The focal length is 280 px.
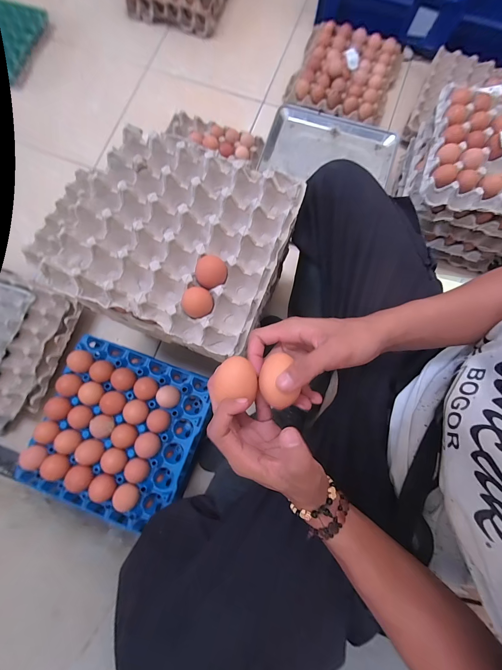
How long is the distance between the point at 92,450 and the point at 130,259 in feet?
1.135

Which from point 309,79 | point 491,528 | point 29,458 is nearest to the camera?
point 491,528

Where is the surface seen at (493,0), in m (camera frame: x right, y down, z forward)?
(0.634, -0.873, 0.721)

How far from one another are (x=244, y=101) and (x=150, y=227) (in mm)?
761

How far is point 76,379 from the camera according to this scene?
0.518m

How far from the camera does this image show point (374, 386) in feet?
1.278

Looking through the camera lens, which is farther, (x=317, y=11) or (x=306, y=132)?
(x=317, y=11)

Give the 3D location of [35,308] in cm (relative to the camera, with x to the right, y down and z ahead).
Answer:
(-51.1, -6.2, 65.3)

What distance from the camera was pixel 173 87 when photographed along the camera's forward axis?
2.909 feet

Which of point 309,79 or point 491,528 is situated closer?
point 491,528

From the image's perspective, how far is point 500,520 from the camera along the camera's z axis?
19.8cm

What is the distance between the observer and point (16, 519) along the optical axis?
1.588 feet

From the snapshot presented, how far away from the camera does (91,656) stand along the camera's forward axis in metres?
0.323

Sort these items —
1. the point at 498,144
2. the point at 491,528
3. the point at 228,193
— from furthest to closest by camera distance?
the point at 498,144 → the point at 228,193 → the point at 491,528

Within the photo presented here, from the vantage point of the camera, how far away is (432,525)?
30.4 cm

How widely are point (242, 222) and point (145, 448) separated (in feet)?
1.378

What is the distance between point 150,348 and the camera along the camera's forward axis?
2.536 ft

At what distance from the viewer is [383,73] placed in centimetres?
82.1

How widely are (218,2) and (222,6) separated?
0.056ft

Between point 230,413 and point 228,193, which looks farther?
point 228,193

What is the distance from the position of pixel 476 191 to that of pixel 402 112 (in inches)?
22.23

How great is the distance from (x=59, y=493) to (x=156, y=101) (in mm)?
1108

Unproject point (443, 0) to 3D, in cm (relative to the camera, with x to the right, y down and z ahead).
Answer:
(52.6, -91.4, 75.4)
